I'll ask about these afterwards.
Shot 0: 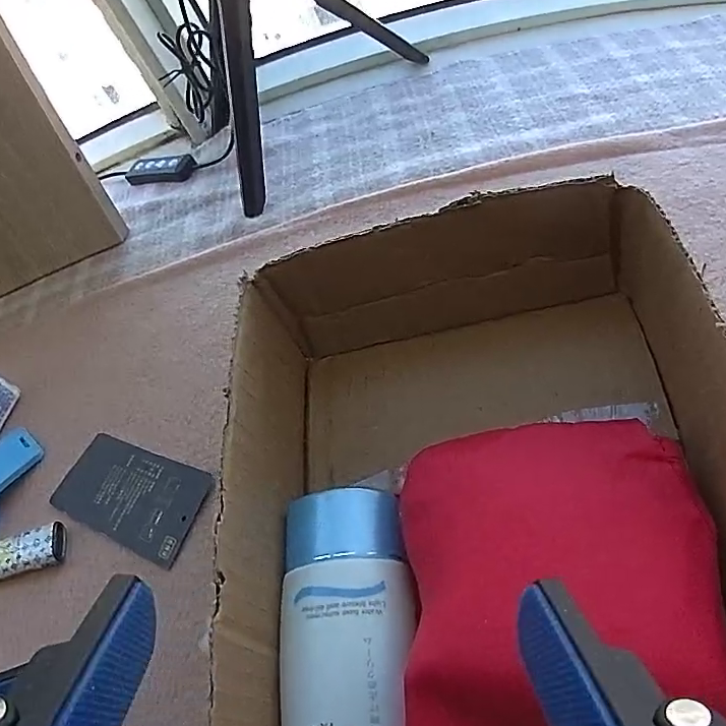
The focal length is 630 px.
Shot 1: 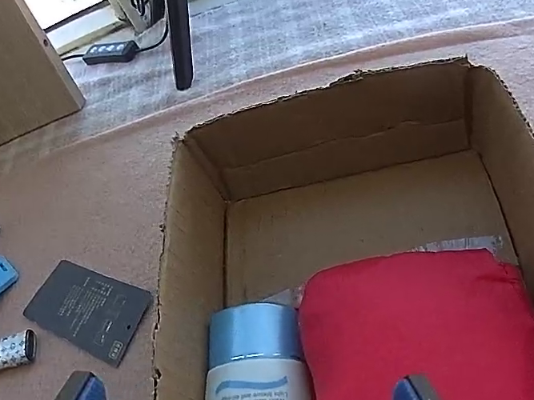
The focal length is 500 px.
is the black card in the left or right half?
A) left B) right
A
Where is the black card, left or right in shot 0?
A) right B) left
B
